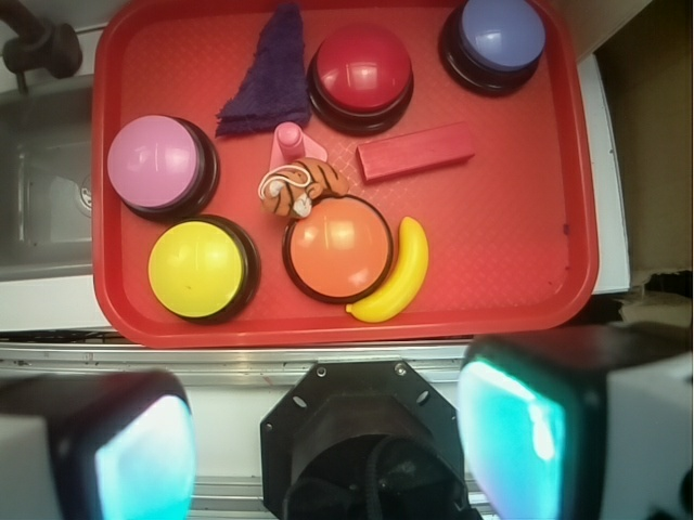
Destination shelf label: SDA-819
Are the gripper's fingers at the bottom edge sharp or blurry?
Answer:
Blurry
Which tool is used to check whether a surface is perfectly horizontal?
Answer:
A spirit level
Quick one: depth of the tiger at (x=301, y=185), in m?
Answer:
0.237 meters
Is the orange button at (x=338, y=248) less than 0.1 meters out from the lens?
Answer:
No
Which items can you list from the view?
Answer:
Five round buttons, a toy tiger, a yellow banana, a purple cloth, a pink figure like a game pawn, a reddish block, a red tray and part of a sink.
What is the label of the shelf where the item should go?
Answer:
The item should go to the shelf labeled SDA-819.
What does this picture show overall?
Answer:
A gripper's camera looks down at a red tray holding colorful round buttons, a toy tiger and a few other small items, next to a sink.
